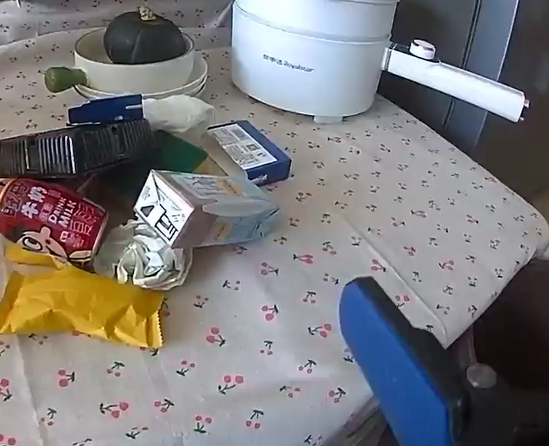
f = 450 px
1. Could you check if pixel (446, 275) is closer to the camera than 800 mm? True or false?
True
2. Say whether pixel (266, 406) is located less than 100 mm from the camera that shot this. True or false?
False
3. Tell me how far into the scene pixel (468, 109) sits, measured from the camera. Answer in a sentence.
The picture puts pixel (468, 109) at a depth of 670 mm.
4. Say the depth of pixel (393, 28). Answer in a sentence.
From the viewpoint of this photo, pixel (393, 28) is 749 mm away.
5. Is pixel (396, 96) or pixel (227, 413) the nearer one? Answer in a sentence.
Measured from the camera, the closer of pixel (396, 96) and pixel (227, 413) is pixel (227, 413).
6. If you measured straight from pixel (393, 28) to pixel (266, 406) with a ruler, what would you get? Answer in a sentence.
Measured point to point, pixel (393, 28) and pixel (266, 406) are 697 mm apart.
